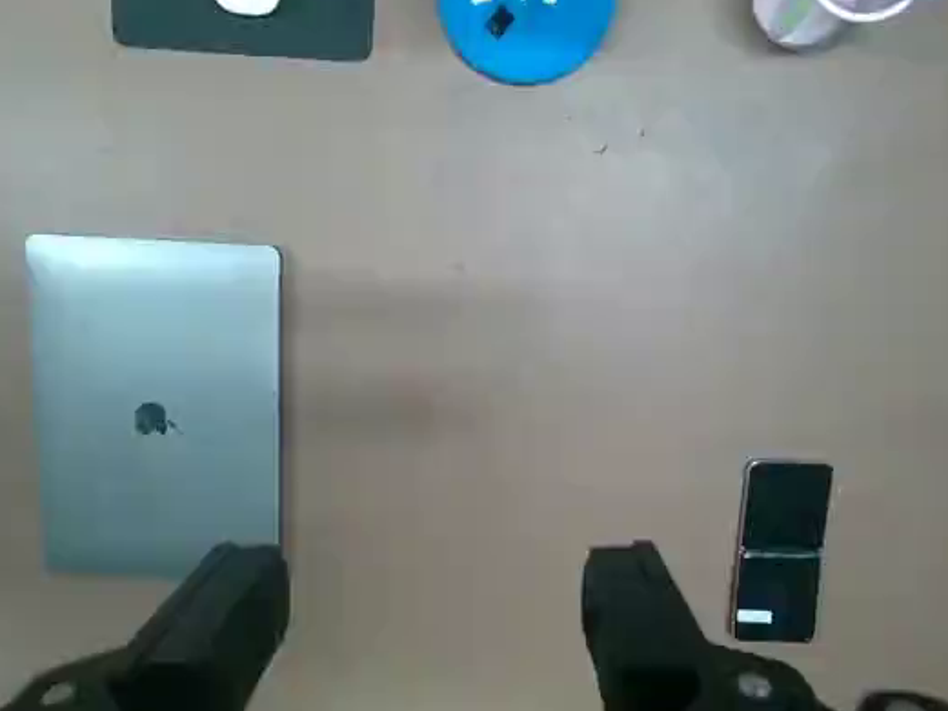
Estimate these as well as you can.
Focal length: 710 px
(1) Between the black phone and the laptop, which one has the shorter length in reality?
Solution: black phone
(2) The black phone is the destination. Which way should the laptop be pushed: left or right?
Solution: right
(3) If you start at the laptop and move toward the black phone in the picture, do you go down or up?
Solution: down
